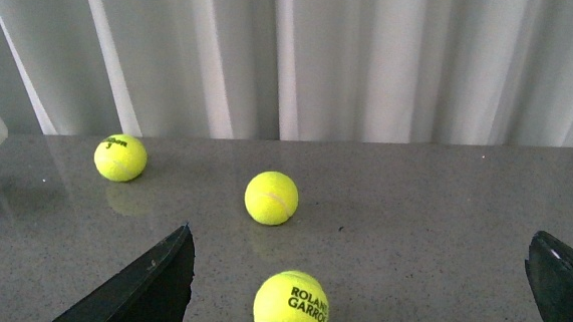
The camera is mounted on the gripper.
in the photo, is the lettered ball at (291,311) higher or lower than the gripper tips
lower
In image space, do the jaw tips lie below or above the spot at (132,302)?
above
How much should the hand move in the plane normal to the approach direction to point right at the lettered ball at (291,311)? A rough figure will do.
left: 3cm, down: 22cm
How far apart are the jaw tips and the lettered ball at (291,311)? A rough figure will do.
around 27cm
